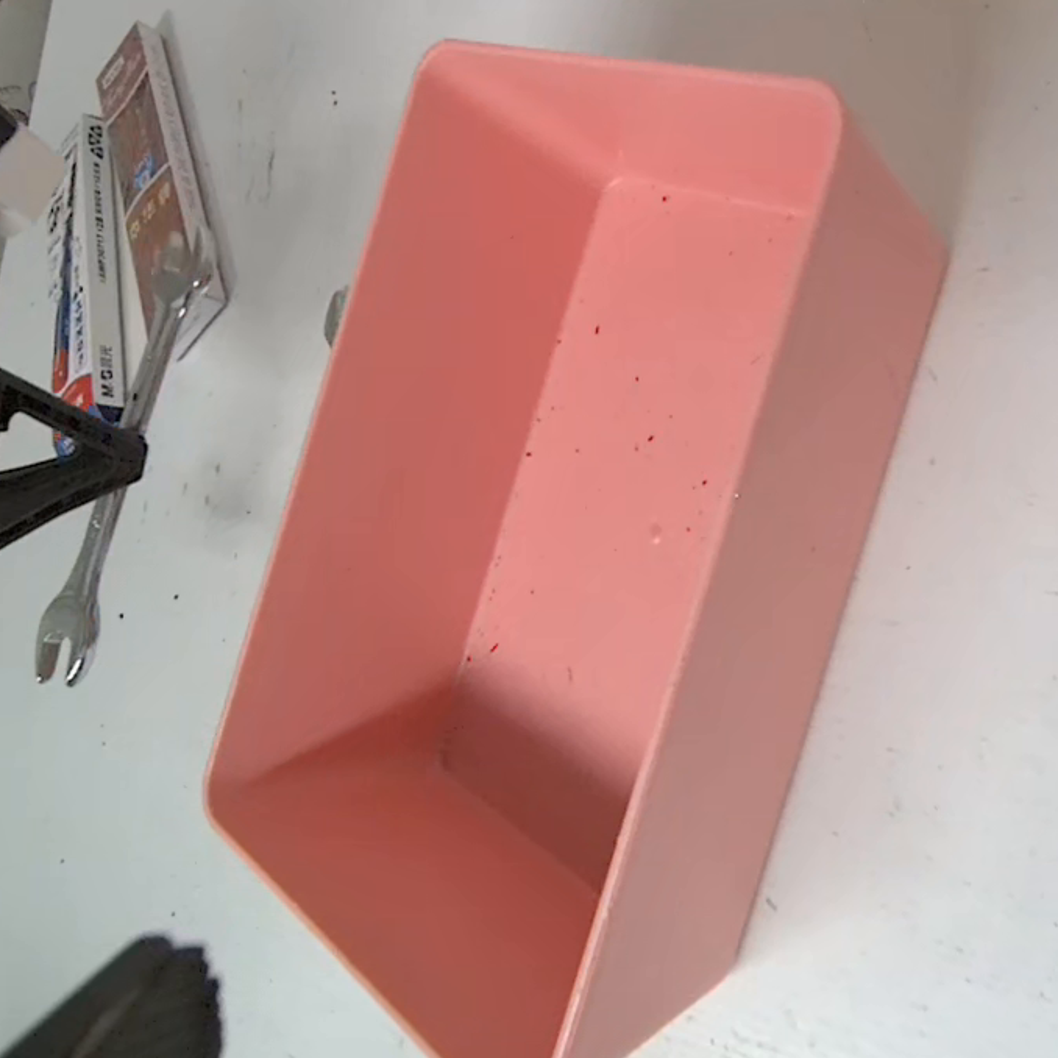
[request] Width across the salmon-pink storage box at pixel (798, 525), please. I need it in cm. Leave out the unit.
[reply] 16.8
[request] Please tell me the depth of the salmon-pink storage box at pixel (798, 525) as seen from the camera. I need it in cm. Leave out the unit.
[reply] 26.4
